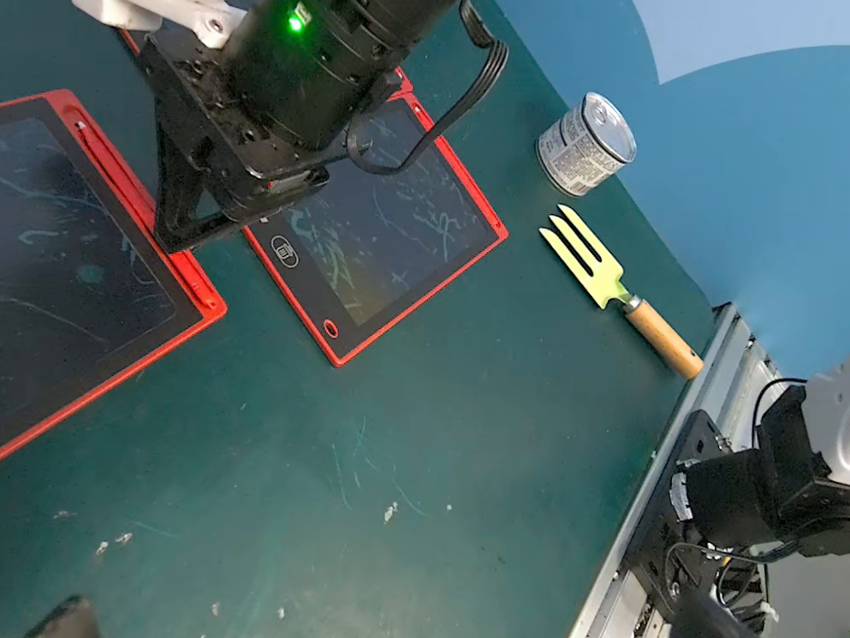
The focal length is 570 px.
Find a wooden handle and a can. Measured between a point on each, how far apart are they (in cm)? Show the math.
Wooden handle: at (656, 330), depth: about 51.5 cm
Can: at (587, 144), depth: about 52.0 cm
Difference in the image plane: about 16.7 cm
Depth difference = 52.0 - 51.5 = 0.5 cm
Total distance = sqrt(difference in the image plane^2 + depth difference^2) = sqrt(16.7^2 + 0.5^2) = 16.7 cm
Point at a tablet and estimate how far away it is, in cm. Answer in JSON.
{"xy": [371, 244], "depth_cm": 38.3}
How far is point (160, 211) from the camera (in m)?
0.268
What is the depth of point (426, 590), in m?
0.306
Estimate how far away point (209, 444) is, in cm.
27.3
